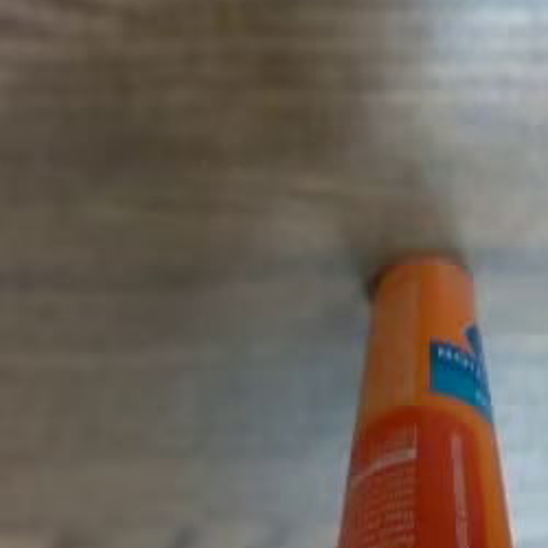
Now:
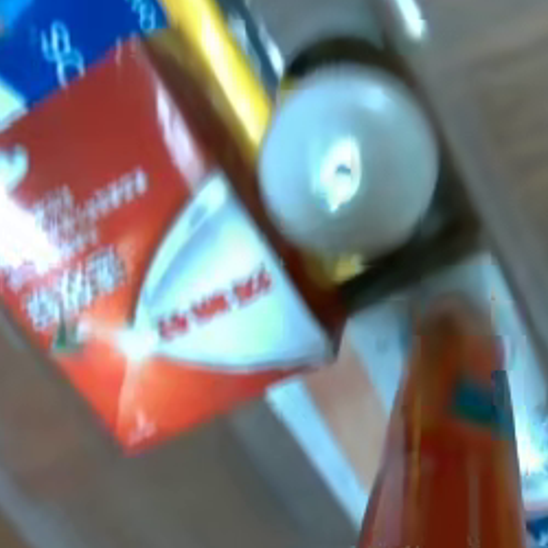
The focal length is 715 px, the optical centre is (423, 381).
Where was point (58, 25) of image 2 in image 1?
out of view
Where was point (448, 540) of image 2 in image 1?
on the gripper
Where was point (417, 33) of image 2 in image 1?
out of view
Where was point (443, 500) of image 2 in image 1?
on the gripper
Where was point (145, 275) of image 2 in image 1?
out of view
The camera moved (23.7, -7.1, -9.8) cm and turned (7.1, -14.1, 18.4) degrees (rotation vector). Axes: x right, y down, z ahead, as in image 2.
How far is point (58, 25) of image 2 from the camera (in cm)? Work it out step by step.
Match in image 1: out of view, so can't triangulate
Depth by eye: about 17.6 cm
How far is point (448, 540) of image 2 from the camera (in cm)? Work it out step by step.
Match in image 1: it moves with the camera, so can't triangulate
Depth by eye: about 9.1 cm
